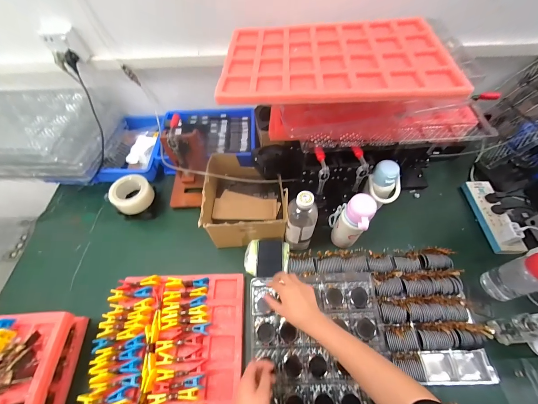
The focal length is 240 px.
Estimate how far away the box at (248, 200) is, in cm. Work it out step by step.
Edge pixels: (233, 154), (233, 247)
Physical size: about 28.9 cm
Size in the image = 247 - 154 = 93 px
Depth = focal length * physical size / size in the image = 240 * 28.9 / 93 = 74.6 cm
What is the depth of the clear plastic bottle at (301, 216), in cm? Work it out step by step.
Edge pixels: (305, 190), (299, 250)
Physical size: about 16.4 cm
Size in the image = sqrt((305 - 299)^2 + (250 - 190)^2) = 60 px
Depth = focal length * physical size / size in the image = 240 * 16.4 / 60 = 65.6 cm
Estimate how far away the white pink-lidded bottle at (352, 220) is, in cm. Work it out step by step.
Edge pixels: (373, 198), (332, 242)
Physical size: about 16.2 cm
Size in the image = sqrt((373 - 332)^2 + (242 - 198)^2) = 60 px
Depth = focal length * physical size / size in the image = 240 * 16.2 / 60 = 64.8 cm
